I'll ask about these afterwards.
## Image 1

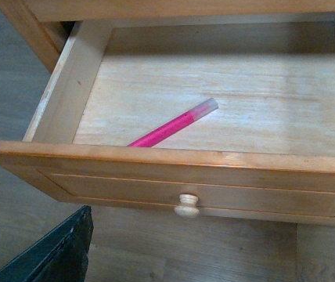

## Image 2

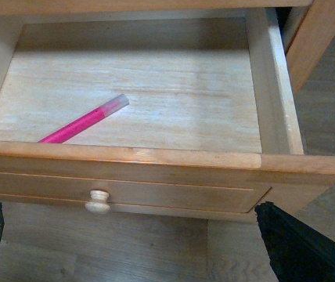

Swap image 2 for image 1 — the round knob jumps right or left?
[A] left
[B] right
B
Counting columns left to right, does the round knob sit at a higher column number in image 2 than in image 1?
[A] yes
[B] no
B
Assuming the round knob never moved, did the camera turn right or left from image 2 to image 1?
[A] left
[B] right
A
